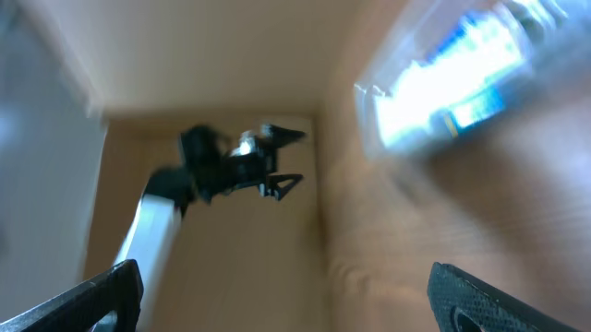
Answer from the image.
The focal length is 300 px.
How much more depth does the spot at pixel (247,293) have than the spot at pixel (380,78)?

Just about 42.6 cm.

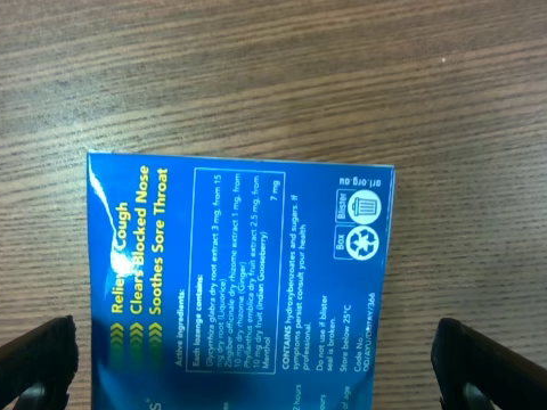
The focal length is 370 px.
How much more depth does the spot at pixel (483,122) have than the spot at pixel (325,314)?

Just about 3.0 cm.

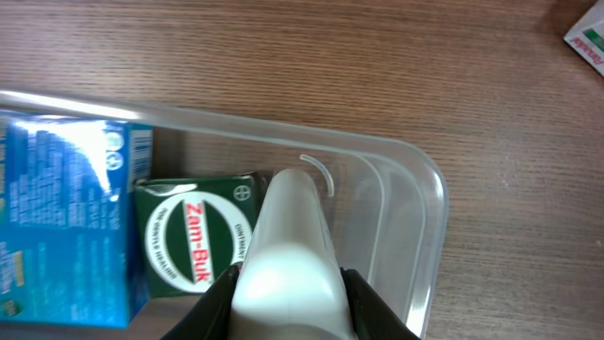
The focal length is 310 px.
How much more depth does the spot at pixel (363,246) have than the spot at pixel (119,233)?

Just about 4.3 cm.

